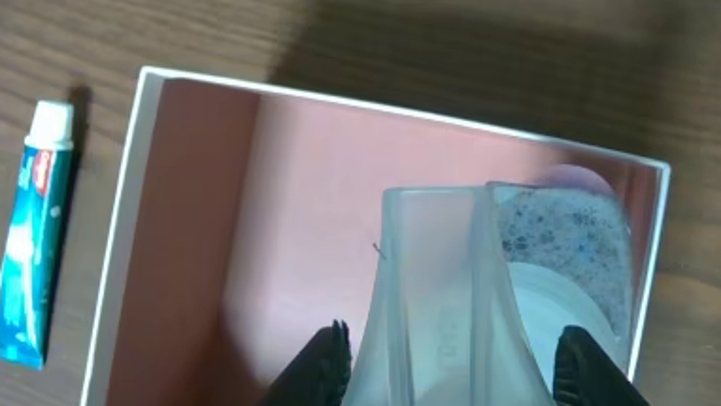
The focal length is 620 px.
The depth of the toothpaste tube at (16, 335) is 0.325 metres.
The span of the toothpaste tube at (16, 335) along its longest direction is 0.144 metres.
